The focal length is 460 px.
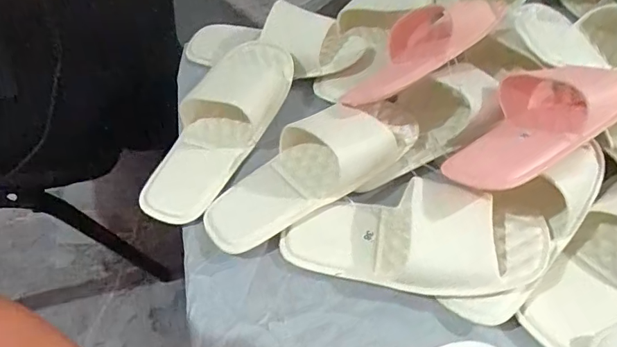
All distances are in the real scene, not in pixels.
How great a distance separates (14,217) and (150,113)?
2.321 feet

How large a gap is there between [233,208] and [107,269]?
832 mm

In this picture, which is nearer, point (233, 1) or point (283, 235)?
point (283, 235)

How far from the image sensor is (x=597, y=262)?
1.368 ft

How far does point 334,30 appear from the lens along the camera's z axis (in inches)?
23.14

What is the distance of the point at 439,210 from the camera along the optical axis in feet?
1.292

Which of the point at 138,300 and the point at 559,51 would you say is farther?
the point at 138,300

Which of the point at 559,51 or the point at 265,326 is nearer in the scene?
the point at 265,326

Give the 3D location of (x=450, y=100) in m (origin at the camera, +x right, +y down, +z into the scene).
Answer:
(0.161, -0.083, 0.519)

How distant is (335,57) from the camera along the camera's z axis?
22.35 inches

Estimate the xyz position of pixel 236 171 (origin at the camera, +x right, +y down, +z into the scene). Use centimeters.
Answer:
(-7.7, -0.2, 48.8)

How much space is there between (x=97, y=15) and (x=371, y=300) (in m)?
0.499

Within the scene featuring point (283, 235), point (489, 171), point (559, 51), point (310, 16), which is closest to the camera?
point (489, 171)

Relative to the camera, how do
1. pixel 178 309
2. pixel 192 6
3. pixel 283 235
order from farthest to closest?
1. pixel 178 309
2. pixel 192 6
3. pixel 283 235

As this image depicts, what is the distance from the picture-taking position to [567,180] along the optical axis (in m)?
0.408

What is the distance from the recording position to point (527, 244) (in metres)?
0.394

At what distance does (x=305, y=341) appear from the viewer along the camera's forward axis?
38.5 centimetres

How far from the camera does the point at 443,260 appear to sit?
381 mm

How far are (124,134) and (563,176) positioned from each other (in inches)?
26.61

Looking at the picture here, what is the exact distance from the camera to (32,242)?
1179 millimetres

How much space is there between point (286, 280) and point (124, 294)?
84.5 cm

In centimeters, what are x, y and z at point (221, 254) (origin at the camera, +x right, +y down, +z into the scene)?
(-8.2, 7.6, 43.4)

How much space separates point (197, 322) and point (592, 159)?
39.4 centimetres
